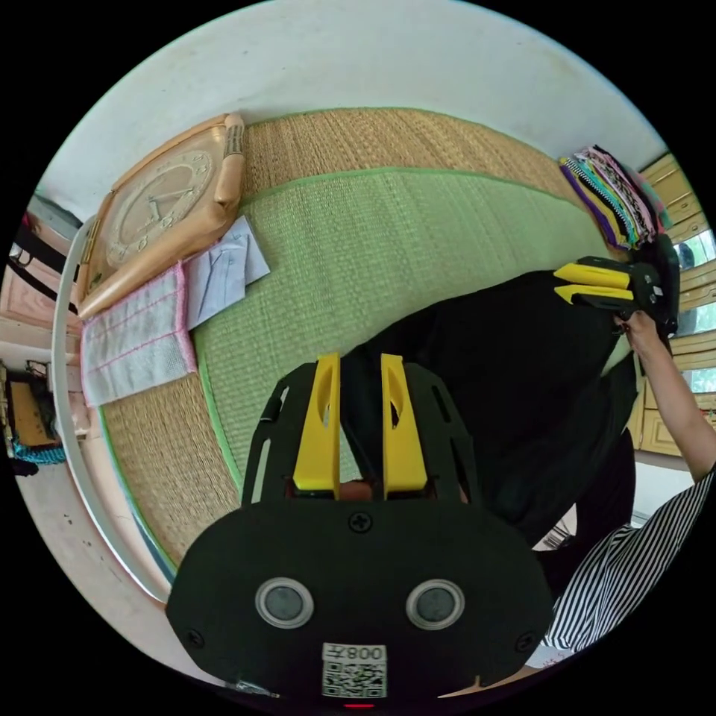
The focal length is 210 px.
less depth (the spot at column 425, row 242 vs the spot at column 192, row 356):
The spot at column 192, row 356
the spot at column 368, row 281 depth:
25.7 cm
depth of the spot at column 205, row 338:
23.1 cm
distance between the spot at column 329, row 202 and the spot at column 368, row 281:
14.4 cm
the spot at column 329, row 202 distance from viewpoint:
25.4 cm
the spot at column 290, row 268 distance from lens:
24.6 cm
